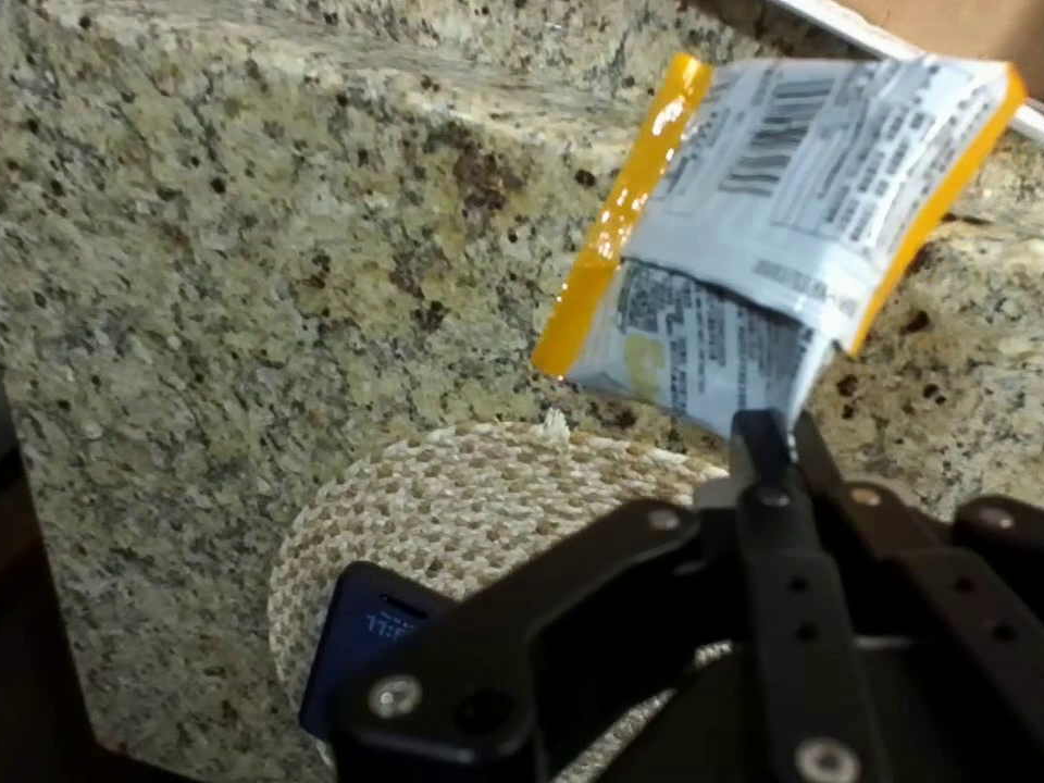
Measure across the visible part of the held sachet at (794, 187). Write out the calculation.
Actual size ≈ 7.8 cm
Edges: (682, 416), (857, 61)
Size in the image = √((857 − 682)² + (416 − 61)²) = 396 px
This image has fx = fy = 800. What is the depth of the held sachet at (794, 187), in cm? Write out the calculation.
Depth = focal length × actual size ÷ size in the image = 800 × 7.8 ÷ 396 = 15.8 cm
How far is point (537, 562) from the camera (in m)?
0.110
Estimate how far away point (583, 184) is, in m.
0.300
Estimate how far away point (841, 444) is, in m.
0.334
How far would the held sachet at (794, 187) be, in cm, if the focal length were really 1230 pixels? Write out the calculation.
Depth = focal length × actual size ÷ size in the image = 1230 × 7.8 ÷ 396 = 24.2 cm
